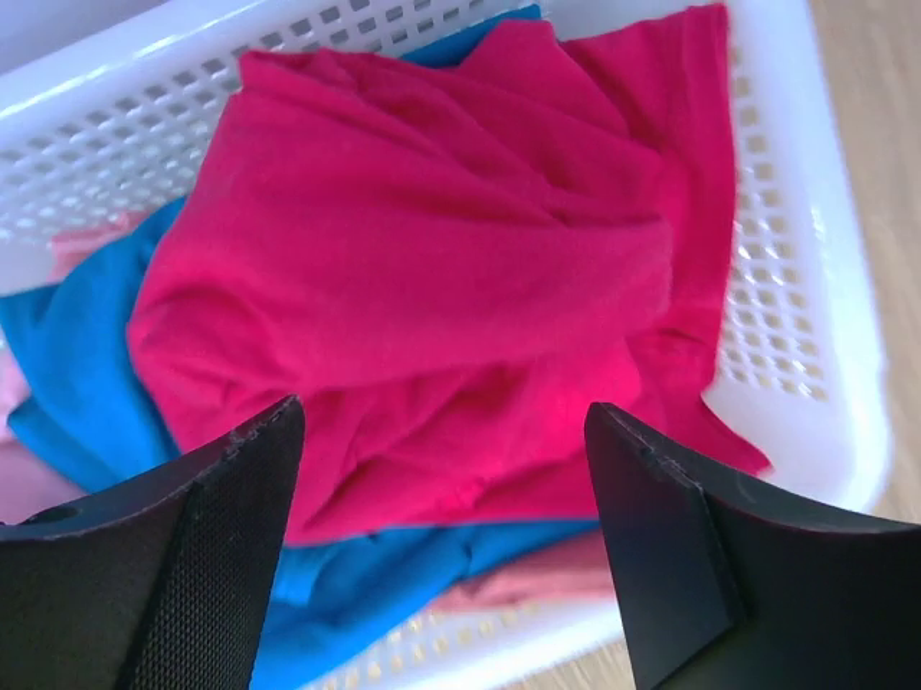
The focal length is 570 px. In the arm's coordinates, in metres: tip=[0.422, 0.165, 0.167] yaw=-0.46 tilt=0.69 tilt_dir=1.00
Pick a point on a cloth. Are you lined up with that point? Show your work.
Cloth: pixel (475, 250)
Where the gripper would land if lowered vertically: (437, 373)
Offset right in the picture ≈ 0.012 m
Offset up in the picture ≈ 0.043 m
Picture right, in the arm's axes = (cos(yaw), sin(yaw)) = (cos(-0.46), sin(-0.46)) = (0.896, -0.444)
Picture up, in the arm's axes = (-sin(yaw), cos(yaw)) = (0.444, 0.896)
Move = offset right · picture right + offset up · picture up = 0.012 · (0.896, -0.444) + 0.043 · (0.444, 0.896) = (0.030, 0.033) m
New position = tip + move = (0.422, 0.165) + (0.030, 0.033) = (0.452, 0.198) m
Length of the move = √(0.030² + 0.033²) = 0.045 m
Lined up (within 0.02 m)? 0.045 ≥ 0.02, so no
